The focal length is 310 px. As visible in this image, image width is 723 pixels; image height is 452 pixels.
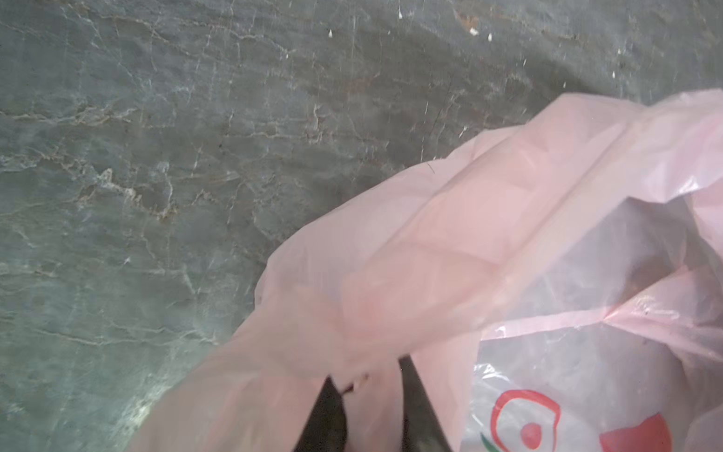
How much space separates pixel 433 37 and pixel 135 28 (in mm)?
183

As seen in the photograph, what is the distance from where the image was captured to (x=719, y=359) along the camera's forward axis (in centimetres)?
21.6

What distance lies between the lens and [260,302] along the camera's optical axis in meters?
0.172

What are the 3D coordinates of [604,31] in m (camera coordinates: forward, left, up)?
(0.255, -0.214, 0.160)

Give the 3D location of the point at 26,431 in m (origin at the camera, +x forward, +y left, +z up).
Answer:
(0.148, 0.144, -0.082)

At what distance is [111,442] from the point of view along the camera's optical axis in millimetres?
155

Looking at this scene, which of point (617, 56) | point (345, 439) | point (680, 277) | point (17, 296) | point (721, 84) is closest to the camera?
point (345, 439)

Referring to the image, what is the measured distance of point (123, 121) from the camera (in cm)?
16.4

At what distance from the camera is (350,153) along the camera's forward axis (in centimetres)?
19.2

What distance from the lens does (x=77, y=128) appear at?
15.9 cm

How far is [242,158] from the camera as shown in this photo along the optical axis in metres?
0.177

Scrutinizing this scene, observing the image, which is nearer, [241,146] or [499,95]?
[241,146]

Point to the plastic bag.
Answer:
[408,268]

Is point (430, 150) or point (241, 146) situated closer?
point (241, 146)

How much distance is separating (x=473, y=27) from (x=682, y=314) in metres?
0.245

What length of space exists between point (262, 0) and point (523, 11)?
20.1cm

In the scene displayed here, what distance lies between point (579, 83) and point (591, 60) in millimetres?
27

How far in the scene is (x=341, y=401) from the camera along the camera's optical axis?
7.5 cm
